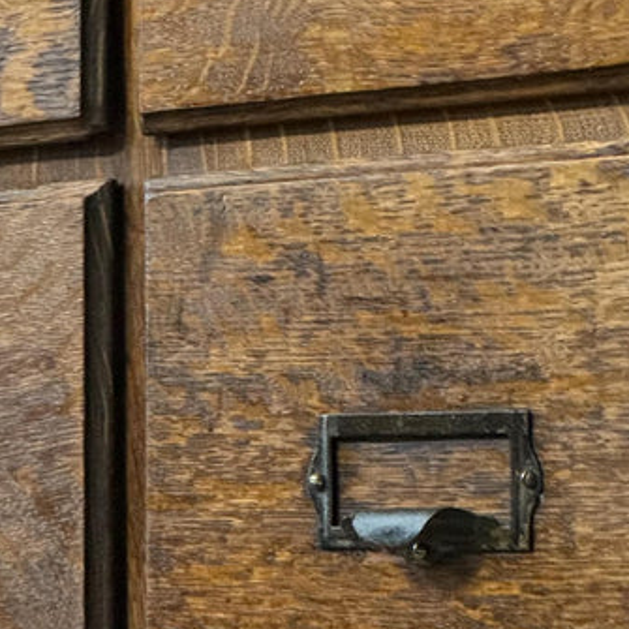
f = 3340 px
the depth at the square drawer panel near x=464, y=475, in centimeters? 91.4
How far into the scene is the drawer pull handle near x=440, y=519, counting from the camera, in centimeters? 90.5
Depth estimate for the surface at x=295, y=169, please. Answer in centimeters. 94.7
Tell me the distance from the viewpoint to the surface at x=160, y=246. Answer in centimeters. 96.2
